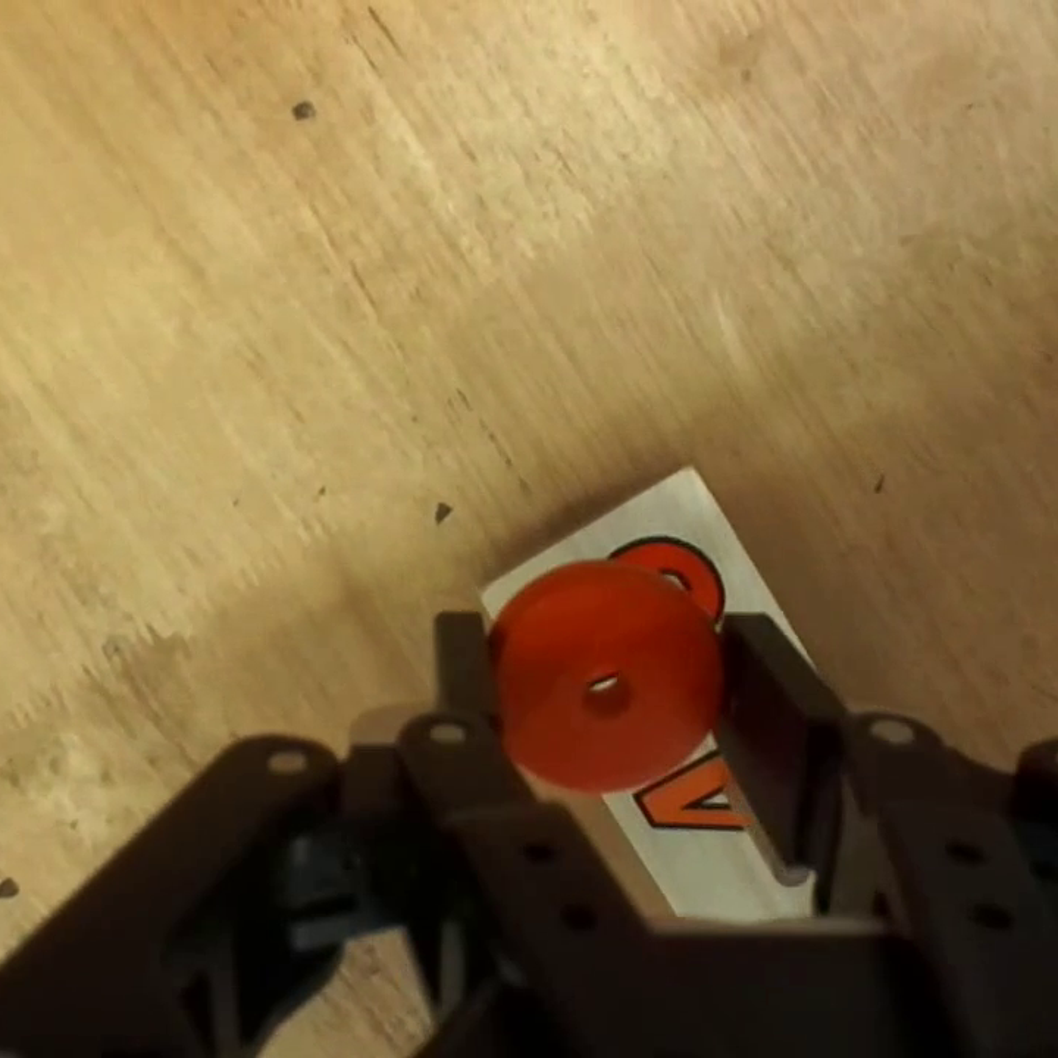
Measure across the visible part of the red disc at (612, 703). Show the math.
Physical size ≈ 3.5 cm
Edge pixels: (595, 562), (623, 788)
Size in pixels = √((623 - 595)² + (788 - 562)²) = 228 px
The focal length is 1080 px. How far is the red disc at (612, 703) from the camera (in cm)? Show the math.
Distance = focal length × physical size / size in pixels = 1080 × 3.5 / 228 = 16.6 cm
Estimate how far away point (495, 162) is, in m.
0.23
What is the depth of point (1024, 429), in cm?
23.0
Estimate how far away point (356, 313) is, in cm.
23.9
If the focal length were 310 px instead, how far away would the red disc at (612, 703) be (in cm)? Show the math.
Distance = focal length × physical size / size in pixels = 310 × 3.5 / 228 = 4.8 cm
